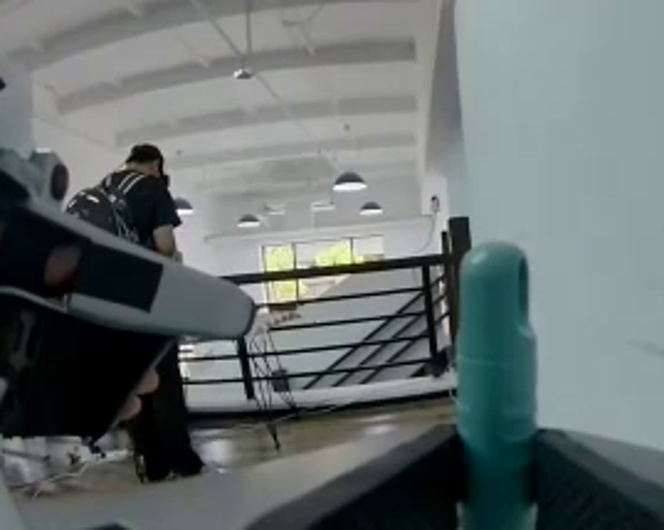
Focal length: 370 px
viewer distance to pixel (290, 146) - 6.57 m
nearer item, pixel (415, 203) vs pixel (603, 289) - pixel (603, 289)
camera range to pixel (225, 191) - 7.52 m
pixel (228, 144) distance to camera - 6.76 m
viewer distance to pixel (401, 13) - 3.53 m
